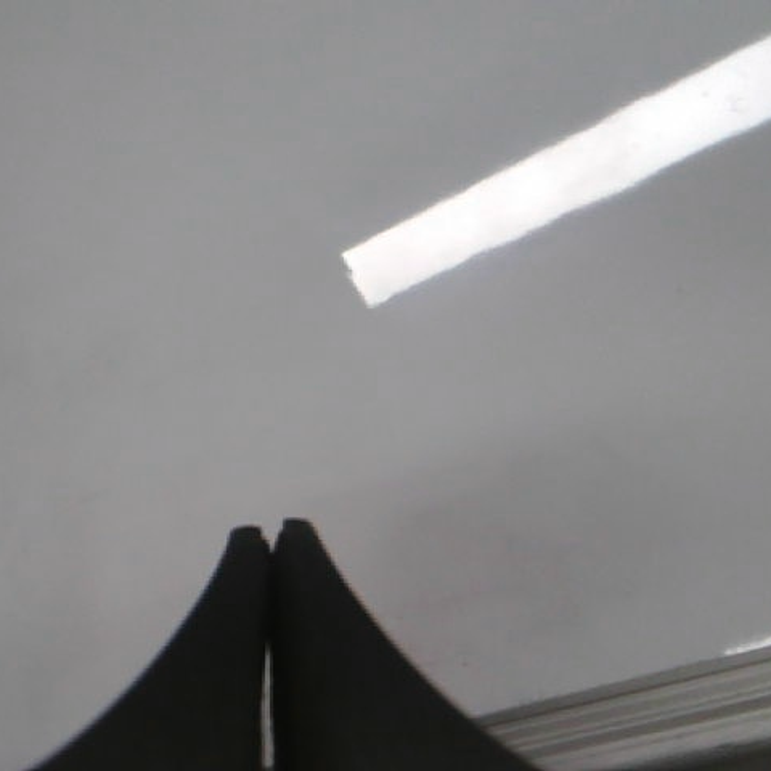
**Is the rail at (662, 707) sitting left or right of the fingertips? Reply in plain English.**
Going by the photo, right.

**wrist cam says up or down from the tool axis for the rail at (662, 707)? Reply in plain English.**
It's down.

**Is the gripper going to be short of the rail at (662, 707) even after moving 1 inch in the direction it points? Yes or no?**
yes

